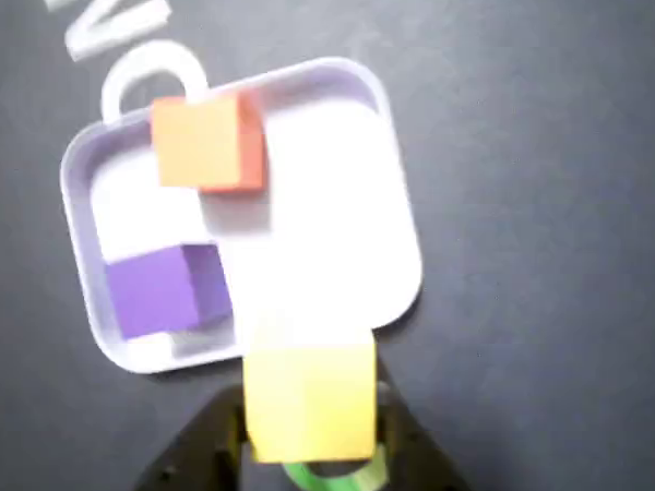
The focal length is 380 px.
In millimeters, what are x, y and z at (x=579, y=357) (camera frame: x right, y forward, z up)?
(84, 128, -37)

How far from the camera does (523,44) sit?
133 millimetres

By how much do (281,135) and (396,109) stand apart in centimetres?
4.3

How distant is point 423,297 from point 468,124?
0.06 meters

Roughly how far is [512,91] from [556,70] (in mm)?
16

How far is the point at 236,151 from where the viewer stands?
0.12 meters

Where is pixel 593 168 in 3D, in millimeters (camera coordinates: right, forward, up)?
(90, 130, 26)

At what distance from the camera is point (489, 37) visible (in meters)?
0.13

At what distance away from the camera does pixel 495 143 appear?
0.437 ft

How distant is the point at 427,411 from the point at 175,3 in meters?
0.17

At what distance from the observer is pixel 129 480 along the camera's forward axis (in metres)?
0.14

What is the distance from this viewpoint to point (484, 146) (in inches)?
5.25

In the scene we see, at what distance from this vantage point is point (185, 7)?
0.459 ft

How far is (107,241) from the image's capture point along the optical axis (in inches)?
5.65

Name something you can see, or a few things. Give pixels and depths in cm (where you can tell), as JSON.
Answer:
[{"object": "yellow block", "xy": [308, 403]}, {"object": "purple block", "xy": [162, 289]}, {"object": "tray", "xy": [397, 195]}, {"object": "orange block", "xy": [205, 140], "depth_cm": 11.6}]
